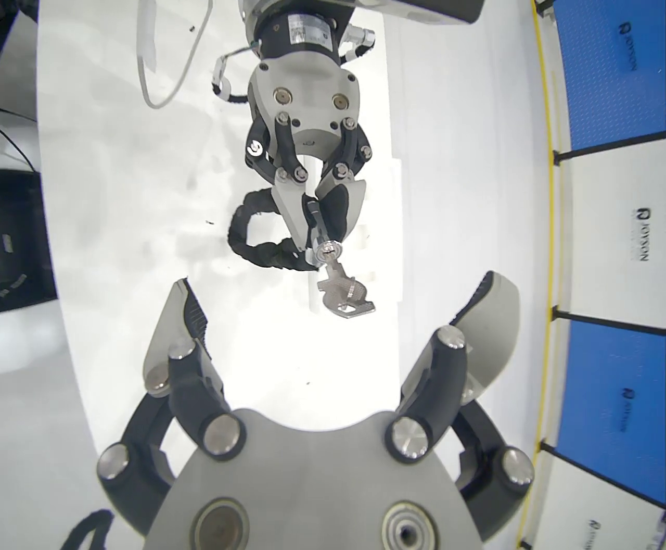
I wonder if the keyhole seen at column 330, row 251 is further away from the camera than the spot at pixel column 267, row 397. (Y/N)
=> N
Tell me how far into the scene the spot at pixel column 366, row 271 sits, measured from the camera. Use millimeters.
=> Around 515 mm
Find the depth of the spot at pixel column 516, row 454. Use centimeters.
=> Around 6.5 cm
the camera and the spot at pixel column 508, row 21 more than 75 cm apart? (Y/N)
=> Y
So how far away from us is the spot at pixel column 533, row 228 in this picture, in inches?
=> Around 80.3 in
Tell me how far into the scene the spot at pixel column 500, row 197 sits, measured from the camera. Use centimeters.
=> Around 179.1 cm
